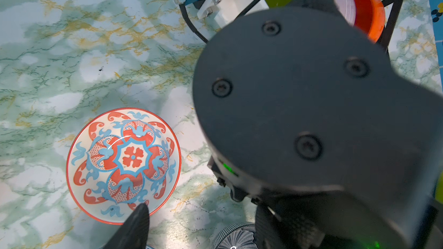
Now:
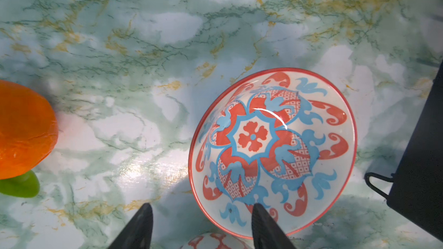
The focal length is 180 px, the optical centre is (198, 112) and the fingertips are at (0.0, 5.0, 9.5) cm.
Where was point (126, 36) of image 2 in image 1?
[30, 115]
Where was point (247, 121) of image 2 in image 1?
[126, 147]
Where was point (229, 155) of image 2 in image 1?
[118, 174]
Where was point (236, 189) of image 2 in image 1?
[124, 196]
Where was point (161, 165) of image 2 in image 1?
[70, 198]
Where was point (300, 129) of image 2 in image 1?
[160, 142]
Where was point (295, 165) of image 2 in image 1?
[163, 167]
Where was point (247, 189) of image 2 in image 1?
[134, 194]
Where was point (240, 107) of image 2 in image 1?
[117, 139]
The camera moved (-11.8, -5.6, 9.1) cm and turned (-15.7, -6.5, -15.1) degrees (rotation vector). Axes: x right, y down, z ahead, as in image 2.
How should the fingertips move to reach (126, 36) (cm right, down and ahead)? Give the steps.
Same point in image 1: (30, 115)
Lens distortion: small
With the camera's turn undone = (30, 115) rotated by (15.7, 6.5, 15.1) degrees = (67, 26)
Shift in x = 67 - 126 = -59 px
Pixels from centre = 67 - 198 = -131 px
Depth = (focal length * move right - pixels from centre * move ahead) / shift = (180 * (-11.8) - (-131) * 9.1) / (-59) = (-2124 - (-1192.1)) / (-59) = -931.9 / (-59) = 15.8 cm
Right of the camera: about -6.3 cm
Down from the camera: about -6.2 cm
From the fingertips = (right, down, depth) - fingertips = (-6.3, -6.2, 15.8) - (0.0, 5.0, 9.5) = (-6.3, -11.2, 6.3) cm
Between the fingers? no
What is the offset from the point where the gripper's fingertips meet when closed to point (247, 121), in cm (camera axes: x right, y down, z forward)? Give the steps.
Same point in image 1: (126, 147)
Lens distortion: small
With the camera's turn undone = (126, 147) rotated by (15.7, 6.5, 15.1) degrees = (149, 81)
Shift in x = 149 - 247 = -98 px
Pixels from centre = 149 - 198 = -49 px
Depth = (focal length * move right - pixels from centre * move ahead) / shift = (180 * (-11.8) - (-49) * 9.1) / (-98) = (-2124 - (-445.9)) / (-98) = -1678.1 / (-98) = 17.1 cm
Right of the camera = (x - centre x) * depth / focal length = (247 - 198) * 17.1 / 180 = 4.7 cm
Down from the camera = (y - centre y) * depth / focal length = (121 - 112) * 17.1 / 180 = 0.9 cm
From the fingertips = (right, down, depth) - fingertips = (4.7, 0.9, 17.1) - (0.0, 5.0, 9.5) = (4.7, -4.1, 7.6) cm
Between the fingers? no
